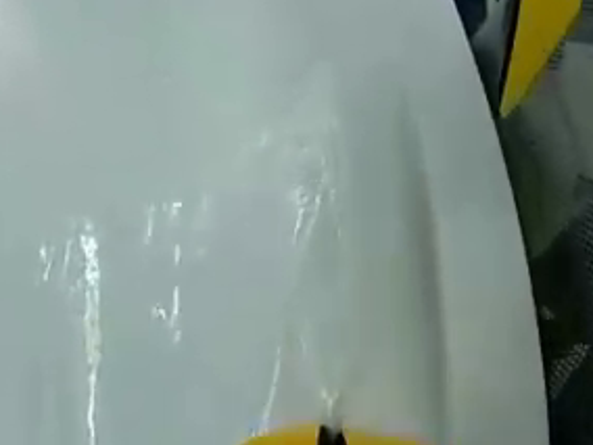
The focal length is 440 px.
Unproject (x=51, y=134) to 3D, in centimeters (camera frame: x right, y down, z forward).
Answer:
(-21.1, -7.4, 33.1)

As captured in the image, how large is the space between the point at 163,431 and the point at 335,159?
0.185 metres

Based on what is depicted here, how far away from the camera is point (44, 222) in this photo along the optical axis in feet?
0.939

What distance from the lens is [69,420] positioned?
8.44 inches

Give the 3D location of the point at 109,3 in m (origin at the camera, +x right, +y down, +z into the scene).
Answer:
(-0.216, -0.247, 0.426)

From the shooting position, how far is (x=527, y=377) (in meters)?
0.188

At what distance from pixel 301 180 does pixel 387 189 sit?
5.1 centimetres

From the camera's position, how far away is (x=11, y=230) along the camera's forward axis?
0.289 metres

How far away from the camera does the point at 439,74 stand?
0.950ft

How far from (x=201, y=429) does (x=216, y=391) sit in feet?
0.071

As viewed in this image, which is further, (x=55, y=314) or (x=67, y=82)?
(x=67, y=82)

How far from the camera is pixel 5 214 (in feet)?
0.980

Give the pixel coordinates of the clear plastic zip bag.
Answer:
[211, 251]

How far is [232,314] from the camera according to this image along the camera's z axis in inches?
9.11

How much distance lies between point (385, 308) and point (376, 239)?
39 mm

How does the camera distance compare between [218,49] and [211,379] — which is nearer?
[211,379]

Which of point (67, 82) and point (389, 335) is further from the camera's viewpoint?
point (67, 82)

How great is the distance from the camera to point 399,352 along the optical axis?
0.207m
